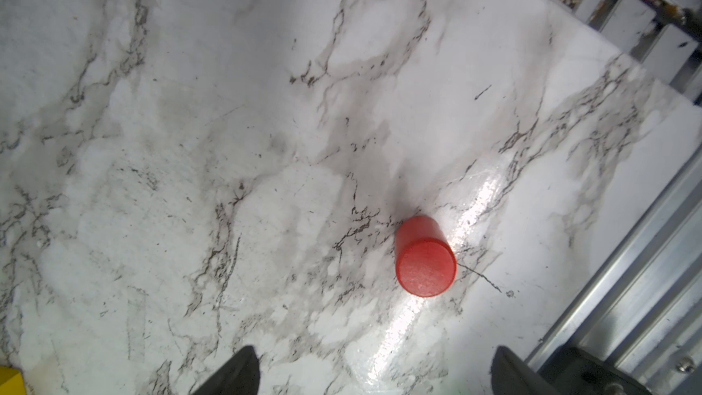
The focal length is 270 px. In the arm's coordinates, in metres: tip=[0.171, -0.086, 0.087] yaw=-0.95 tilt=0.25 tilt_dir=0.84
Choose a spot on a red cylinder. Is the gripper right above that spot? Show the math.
Red cylinder: at (424, 264)
Where the gripper would land: (381, 265)
Error right in the image ~ 0.022 m
Error up in the image ~ 0.016 m
Image right, in the arm's axes = (cos(yaw), sin(yaw)) = (cos(-0.95), sin(-0.95)) = (0.582, -0.813)
Image up, in the arm's axes = (-sin(yaw), cos(yaw)) = (0.813, 0.582)
Move = error right * image right + error up * image up = 0.022 * (0.582, -0.813) + 0.016 * (0.813, 0.582) = (0.026, -0.009) m
New position = tip + move = (0.171, -0.086) + (0.026, -0.009) = (0.197, -0.095) m
Length of the move = sqrt(0.026**2 + (-0.009)**2) = 0.028 m
Lined up (within 0.02 m)? 0.028 >= 0.02, so no
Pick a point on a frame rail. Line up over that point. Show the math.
Frame rail: at (673, 226)
Where the gripper would land: (381, 265)
Error right in the image ~ 0.168 m
Error up in the image ~ 0.027 m
Image right, in the arm's axes = (cos(yaw), sin(yaw)) = (cos(-0.95), sin(-0.95)) = (0.582, -0.813)
Image up, in the arm's axes = (-sin(yaw), cos(yaw)) = (0.813, 0.582)
Move = error right * image right + error up * image up = 0.168 * (0.582, -0.813) + 0.027 * (0.813, 0.582) = (0.120, -0.121) m
New position = tip + move = (0.171, -0.086) + (0.120, -0.121) = (0.291, -0.207) m
Length of the move = sqrt(0.120**2 + (-0.121)**2) = 0.170 m
Lined up to begin with (within 0.02 m)? 0.170 >= 0.02, so no
